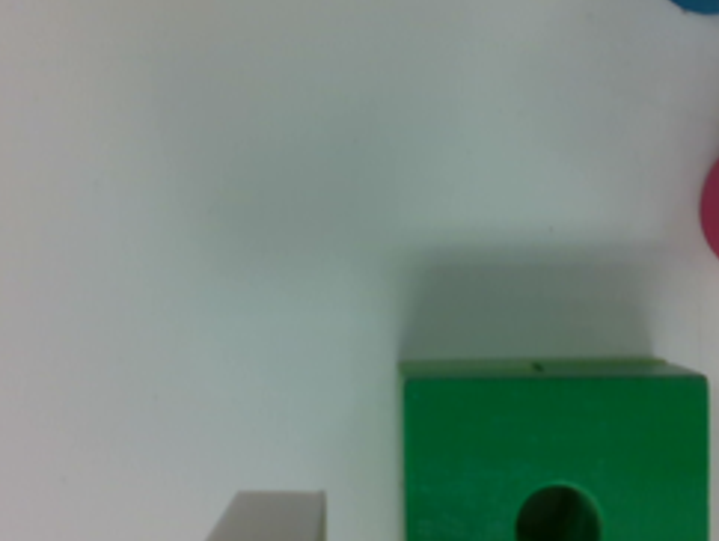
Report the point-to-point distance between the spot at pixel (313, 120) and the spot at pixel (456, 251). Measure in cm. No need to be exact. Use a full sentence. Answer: As the crow flies, the spot at pixel (313, 120) to the spot at pixel (456, 251) is 4 cm.
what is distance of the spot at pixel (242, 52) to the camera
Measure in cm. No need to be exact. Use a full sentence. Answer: The spot at pixel (242, 52) appears at a camera distance of 20 cm.
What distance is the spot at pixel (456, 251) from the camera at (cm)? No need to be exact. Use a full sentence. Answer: The spot at pixel (456, 251) appears at a camera distance of 21 cm.
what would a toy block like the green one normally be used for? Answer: building and playing
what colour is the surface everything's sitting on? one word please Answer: white
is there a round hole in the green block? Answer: yes, there is
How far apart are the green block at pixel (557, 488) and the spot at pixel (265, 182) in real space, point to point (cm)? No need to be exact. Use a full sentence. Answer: A string stretched from the green block at pixel (557, 488) to the spot at pixel (265, 182) would measure 9 cm.
